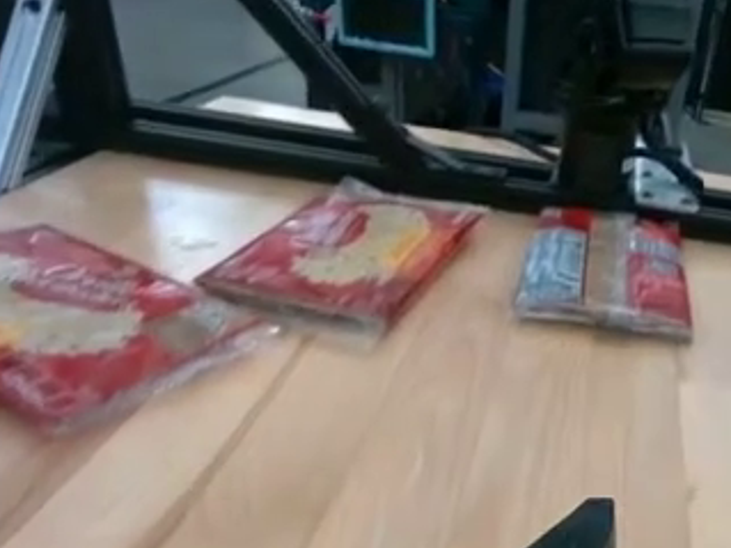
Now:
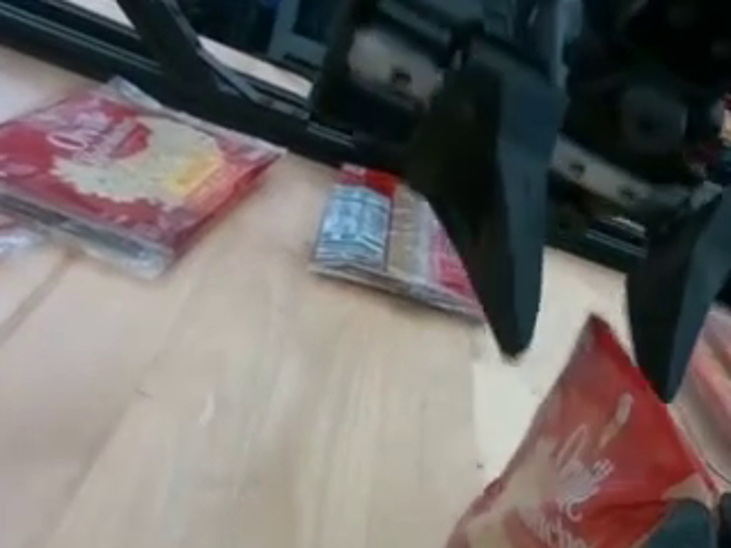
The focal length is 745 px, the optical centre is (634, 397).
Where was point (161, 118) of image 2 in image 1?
[380, 203]
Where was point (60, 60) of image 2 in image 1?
[305, 175]
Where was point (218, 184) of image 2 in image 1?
[425, 251]
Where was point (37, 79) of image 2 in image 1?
[290, 195]
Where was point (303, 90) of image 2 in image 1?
[504, 150]
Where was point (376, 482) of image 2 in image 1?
hidden
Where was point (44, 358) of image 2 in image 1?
[280, 437]
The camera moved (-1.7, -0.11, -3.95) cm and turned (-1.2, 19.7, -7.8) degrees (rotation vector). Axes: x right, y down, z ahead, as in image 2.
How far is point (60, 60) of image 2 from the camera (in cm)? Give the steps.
In image 1: (305, 175)
Lens distortion: too large to triangulate
Depth ≈ 46.0 cm
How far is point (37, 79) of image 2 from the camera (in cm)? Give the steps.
In image 1: (290, 195)
Lens distortion: too large to triangulate
Depth ≈ 43.7 cm
